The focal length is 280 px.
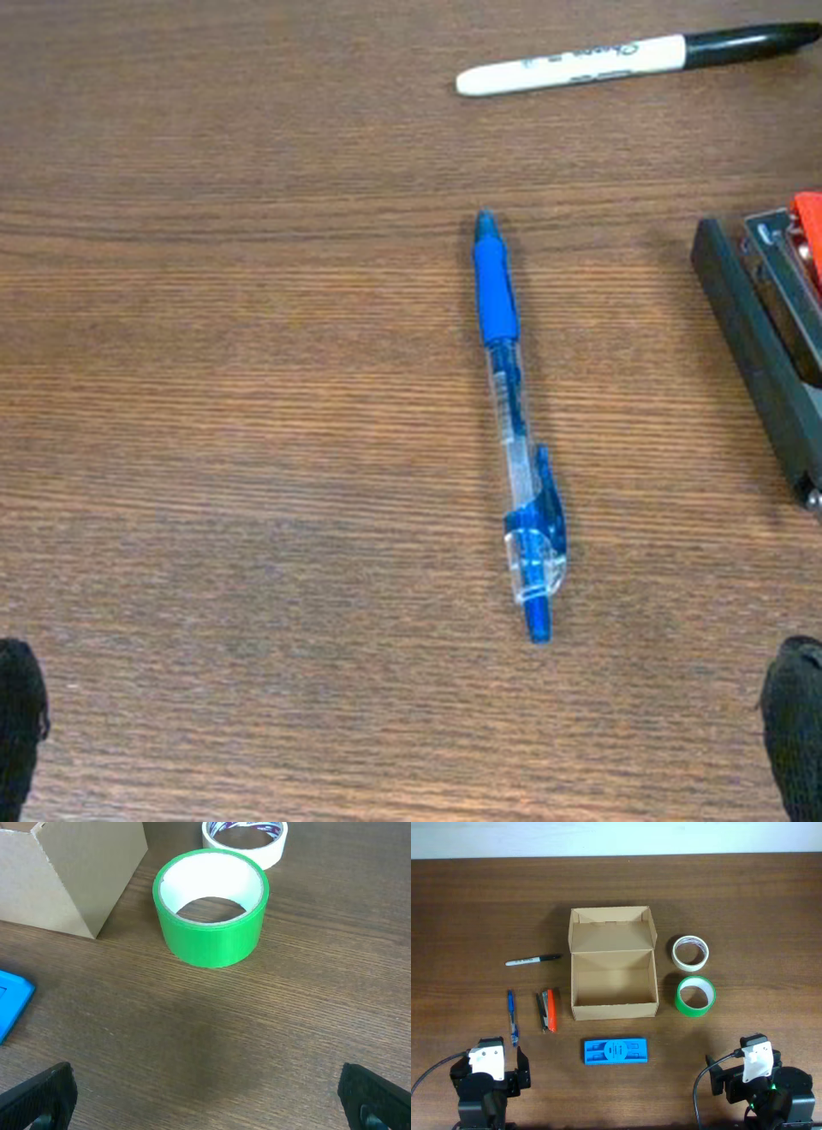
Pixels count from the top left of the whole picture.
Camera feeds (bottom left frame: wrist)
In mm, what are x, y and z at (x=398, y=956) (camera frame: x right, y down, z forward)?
(167, -17, 236)

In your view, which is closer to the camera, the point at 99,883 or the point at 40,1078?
the point at 40,1078

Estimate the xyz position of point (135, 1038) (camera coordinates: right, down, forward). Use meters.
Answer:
(-0.052, 0.047, 0.208)

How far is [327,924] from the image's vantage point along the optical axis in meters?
0.26

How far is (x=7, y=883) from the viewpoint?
0.22 metres

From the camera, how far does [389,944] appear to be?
243mm

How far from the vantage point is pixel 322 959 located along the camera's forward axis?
23.7 centimetres

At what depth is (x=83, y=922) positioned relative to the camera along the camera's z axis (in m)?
0.23

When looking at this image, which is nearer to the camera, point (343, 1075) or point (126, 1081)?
point (343, 1075)

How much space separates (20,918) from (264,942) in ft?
0.75

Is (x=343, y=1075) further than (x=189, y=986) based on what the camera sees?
No

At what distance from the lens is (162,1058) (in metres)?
0.20

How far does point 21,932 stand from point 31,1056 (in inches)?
4.91

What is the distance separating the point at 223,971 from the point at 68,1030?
5.09 inches

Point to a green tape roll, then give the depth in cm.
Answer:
(212, 908), 27.0 cm

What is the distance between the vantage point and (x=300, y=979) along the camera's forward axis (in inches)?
8.98

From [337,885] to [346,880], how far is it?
1.4 centimetres

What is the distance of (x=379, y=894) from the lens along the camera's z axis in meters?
0.27
